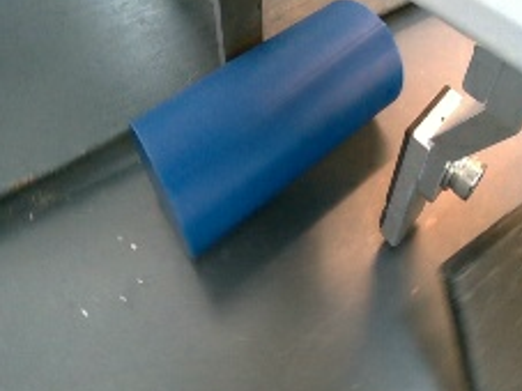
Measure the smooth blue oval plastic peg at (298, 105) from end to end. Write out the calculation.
Actual size ≈ 9.8 cm
Endpoints: (159, 191), (394, 47)
Size in pixels = √((394 - 159)² + (191 - 47)²) = 276 px
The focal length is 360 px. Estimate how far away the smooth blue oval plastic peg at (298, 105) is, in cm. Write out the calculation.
Depth = focal length · actual size / size in pixels = 360 · 9.8 / 276 = 12.8 cm
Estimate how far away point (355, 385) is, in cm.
10.9
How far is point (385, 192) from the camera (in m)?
0.148
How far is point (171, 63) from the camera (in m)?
0.166
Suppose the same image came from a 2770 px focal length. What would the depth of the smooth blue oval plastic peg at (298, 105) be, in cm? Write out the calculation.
Depth = focal length · actual size / size in pixels = 2770 · 9.8 / 276 = 98.4 cm
